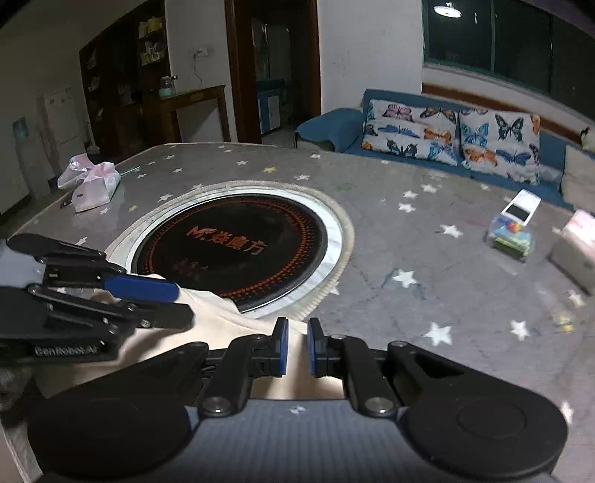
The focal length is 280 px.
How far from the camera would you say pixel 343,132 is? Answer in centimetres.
139.3 centimetres
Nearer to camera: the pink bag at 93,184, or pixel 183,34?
the pink bag at 93,184
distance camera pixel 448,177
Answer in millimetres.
447 millimetres
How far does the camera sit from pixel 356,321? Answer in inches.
8.5 inches
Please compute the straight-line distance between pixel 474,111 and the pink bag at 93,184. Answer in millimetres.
2003 millimetres
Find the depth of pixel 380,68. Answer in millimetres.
1621 millimetres
